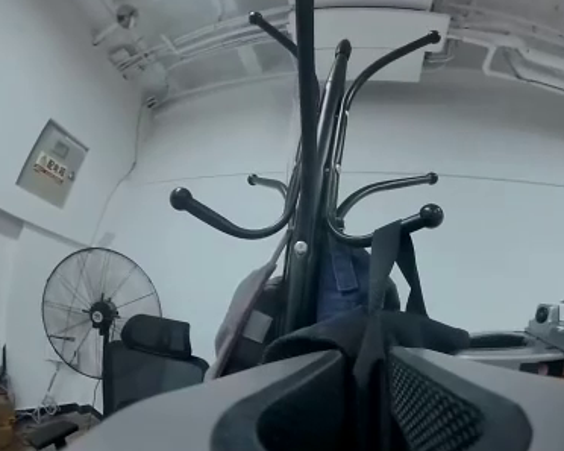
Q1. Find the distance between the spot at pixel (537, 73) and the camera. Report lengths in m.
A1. 0.72

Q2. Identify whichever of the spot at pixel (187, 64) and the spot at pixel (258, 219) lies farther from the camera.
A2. spot at pixel (187, 64)

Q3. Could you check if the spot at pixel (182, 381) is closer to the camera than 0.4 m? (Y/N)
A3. N

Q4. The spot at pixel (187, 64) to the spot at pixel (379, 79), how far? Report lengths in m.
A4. 1.77

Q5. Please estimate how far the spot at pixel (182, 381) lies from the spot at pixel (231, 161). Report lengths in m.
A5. 1.39

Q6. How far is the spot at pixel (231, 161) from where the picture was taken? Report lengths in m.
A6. 1.73

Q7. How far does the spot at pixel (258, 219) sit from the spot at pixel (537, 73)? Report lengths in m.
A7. 2.14

